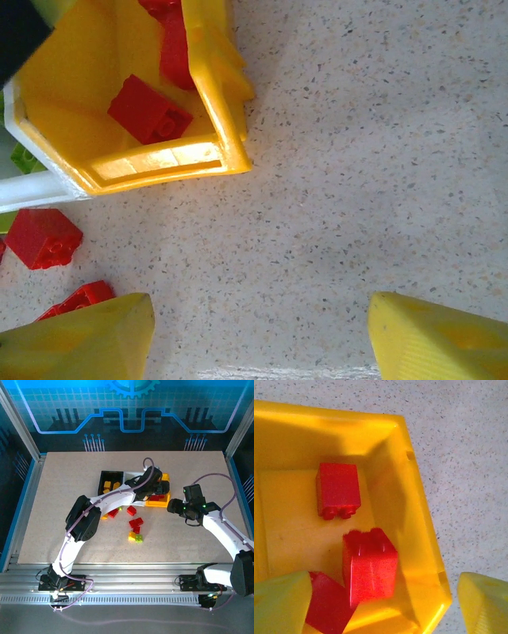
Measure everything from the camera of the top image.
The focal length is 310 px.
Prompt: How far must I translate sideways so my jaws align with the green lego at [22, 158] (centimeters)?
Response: I'd say 20.7 cm to the left.

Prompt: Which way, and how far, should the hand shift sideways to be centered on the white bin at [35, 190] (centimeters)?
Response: That's 16.0 cm to the left.

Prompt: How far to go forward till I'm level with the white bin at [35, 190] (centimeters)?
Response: Looks like 13.1 cm.

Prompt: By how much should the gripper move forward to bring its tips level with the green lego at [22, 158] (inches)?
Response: 7.3 in forward.

